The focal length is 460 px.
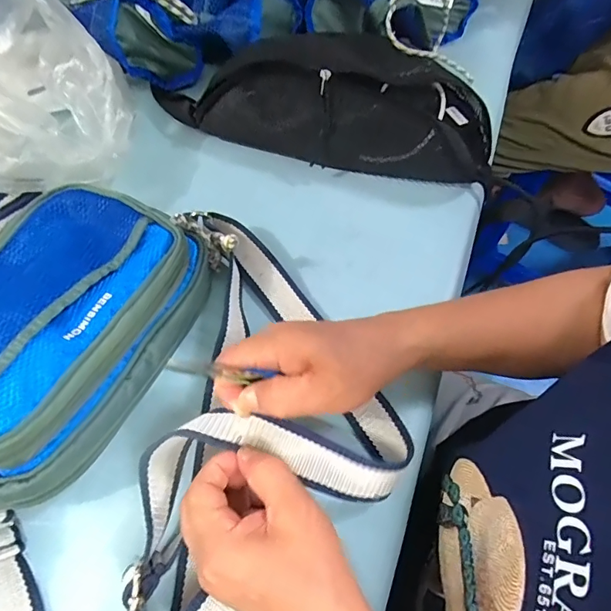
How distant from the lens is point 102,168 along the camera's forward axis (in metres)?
0.391

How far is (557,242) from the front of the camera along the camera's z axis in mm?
1074

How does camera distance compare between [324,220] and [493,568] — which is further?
[324,220]

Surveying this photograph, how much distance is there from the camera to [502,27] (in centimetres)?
58.1

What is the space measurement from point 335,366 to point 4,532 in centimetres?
23.2

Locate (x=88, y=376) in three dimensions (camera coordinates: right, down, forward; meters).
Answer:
(-0.133, 0.043, 0.281)

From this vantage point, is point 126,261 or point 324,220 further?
point 324,220

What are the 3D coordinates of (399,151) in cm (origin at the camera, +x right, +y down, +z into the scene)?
(8.5, -13.9, 41.6)

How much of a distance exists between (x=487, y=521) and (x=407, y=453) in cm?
5.9

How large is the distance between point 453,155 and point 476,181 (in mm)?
45

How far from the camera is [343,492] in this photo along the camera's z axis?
0.279 meters

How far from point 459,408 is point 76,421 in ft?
1.331

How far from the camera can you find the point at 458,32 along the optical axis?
53.6 centimetres

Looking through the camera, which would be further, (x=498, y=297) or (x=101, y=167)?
(x=101, y=167)

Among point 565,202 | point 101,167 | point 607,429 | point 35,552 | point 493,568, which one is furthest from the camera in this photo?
point 565,202

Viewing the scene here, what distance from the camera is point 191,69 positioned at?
1.617 feet

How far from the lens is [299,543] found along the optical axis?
8.98 inches

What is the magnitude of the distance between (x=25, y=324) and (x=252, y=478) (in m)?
0.167

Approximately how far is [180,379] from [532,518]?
24.3cm

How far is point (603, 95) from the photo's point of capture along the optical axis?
65.4cm

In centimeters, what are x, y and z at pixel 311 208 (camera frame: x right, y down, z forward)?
(0.5, -9.1, 43.3)

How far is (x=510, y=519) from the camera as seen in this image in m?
0.245

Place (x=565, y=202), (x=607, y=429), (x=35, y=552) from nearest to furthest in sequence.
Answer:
(x=607, y=429) < (x=35, y=552) < (x=565, y=202)
